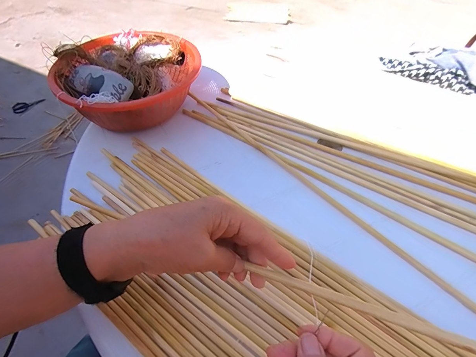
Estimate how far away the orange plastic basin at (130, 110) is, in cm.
52.6
